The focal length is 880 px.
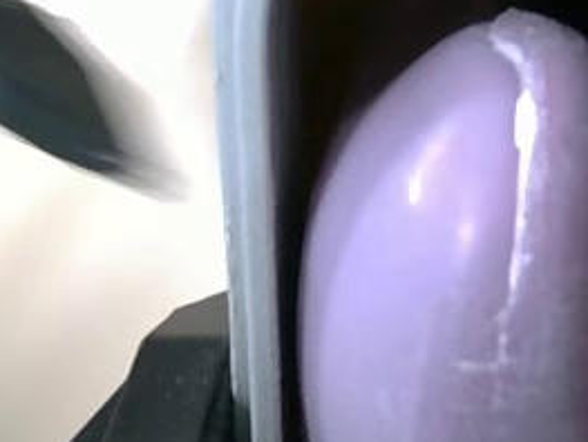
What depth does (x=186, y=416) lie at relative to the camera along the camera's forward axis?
6.5 cm

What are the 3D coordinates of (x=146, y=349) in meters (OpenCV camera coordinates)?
(-0.012, 0.011, 0.072)

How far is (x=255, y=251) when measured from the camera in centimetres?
6.0

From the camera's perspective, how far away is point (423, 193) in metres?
0.054

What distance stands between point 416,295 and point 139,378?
0.026 meters

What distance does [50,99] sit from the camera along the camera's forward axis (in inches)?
5.66

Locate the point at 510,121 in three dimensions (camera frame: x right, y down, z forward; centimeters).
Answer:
(1.3, -0.6, 5.3)

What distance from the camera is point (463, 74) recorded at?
2.18 inches

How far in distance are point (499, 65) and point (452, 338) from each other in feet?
0.057

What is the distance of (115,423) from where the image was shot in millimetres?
66

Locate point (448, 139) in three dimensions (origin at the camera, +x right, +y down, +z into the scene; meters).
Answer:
(0.010, -0.005, 0.054)

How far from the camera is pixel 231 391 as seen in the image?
2.63 inches

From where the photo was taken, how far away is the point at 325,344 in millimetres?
59

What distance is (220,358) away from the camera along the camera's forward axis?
6.9cm
